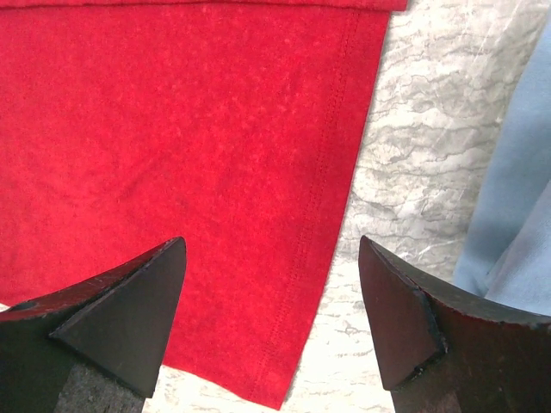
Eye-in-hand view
Give the depth of the surface at (78, 355) relative to the camera.
[a] 72 millimetres [b] 40 millimetres
Answer: [a] 72 millimetres
From the camera, how far is the surface at (82, 268)?
[a] 279 millimetres [b] 172 millimetres
Answer: [a] 279 millimetres
How far does the surface at (111, 243) lie from the point of view of this shot?
[a] 266 millimetres [b] 146 millimetres
Answer: [a] 266 millimetres
Which is at less depth: the surface at (531, 58) or the surface at (379, 111)?
[a] the surface at (531, 58) [b] the surface at (379, 111)
Answer: [a] the surface at (531, 58)
Give me the direct distance from the surface at (82, 268) to the surface at (111, 243).
[a] 89 millimetres [b] 41 millimetres [c] 19 millimetres
Answer: [b] 41 millimetres
Say how far the surface at (417, 194) is from the surface at (379, 111).
[a] 55 millimetres [b] 89 millimetres
Answer: [a] 55 millimetres
So how far away from us is the surface at (417, 194) in this picture?
[a] 207 millimetres [b] 452 millimetres
Answer: [a] 207 millimetres
